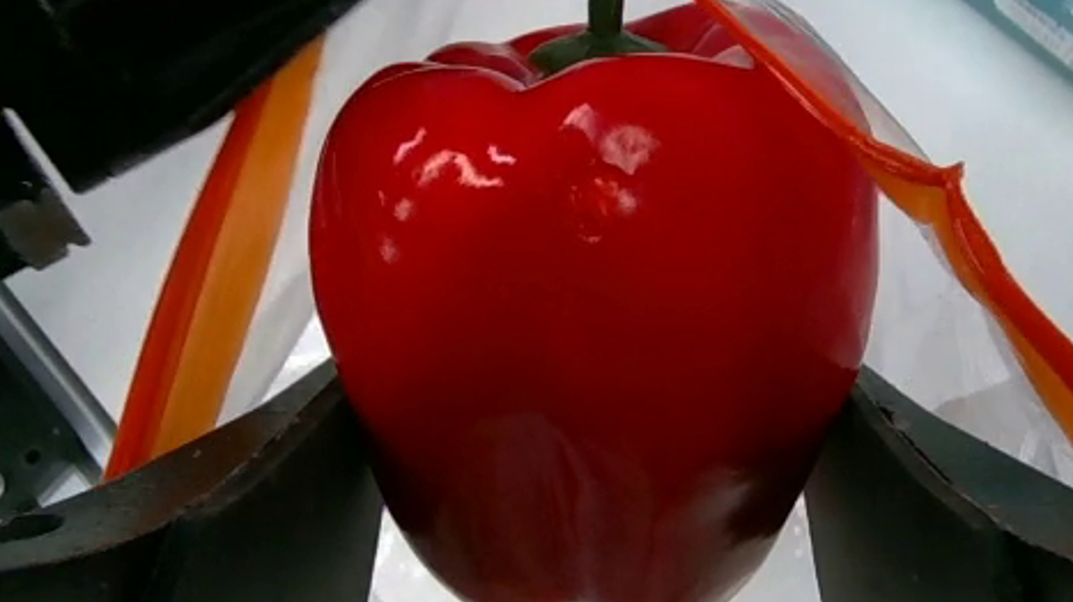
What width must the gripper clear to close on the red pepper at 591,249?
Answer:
77 millimeters.
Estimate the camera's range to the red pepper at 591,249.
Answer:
94 millimeters.
